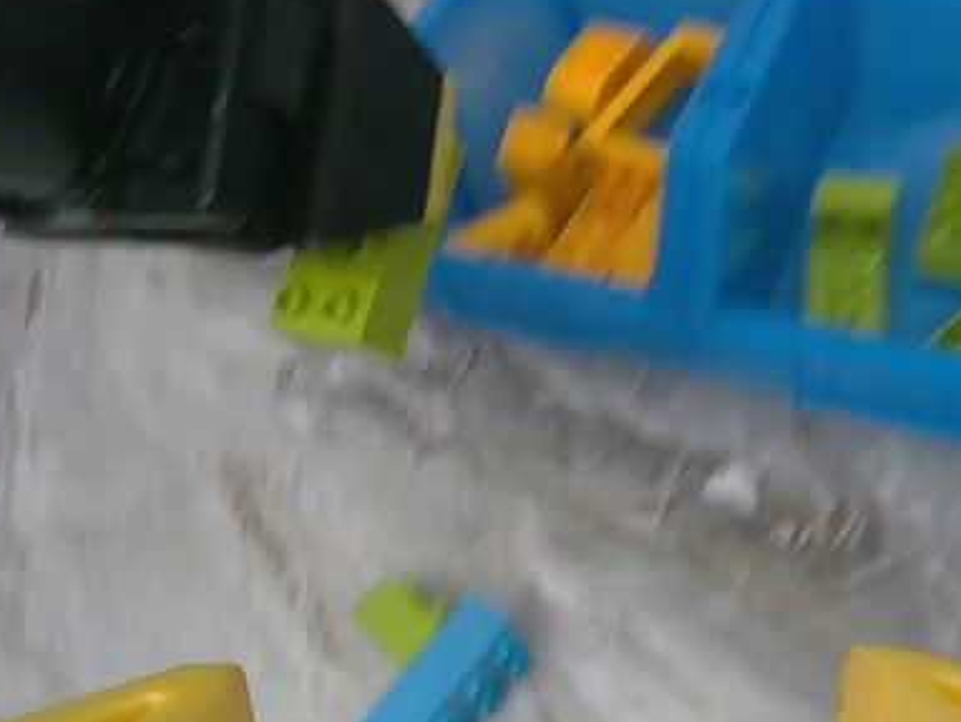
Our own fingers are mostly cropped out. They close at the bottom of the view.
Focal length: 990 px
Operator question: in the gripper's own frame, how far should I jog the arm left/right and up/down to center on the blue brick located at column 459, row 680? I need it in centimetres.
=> Move the gripper 2.5 centimetres left and 17.4 centimetres down.
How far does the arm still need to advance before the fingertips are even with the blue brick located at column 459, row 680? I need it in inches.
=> Approximately 7.0 inches.
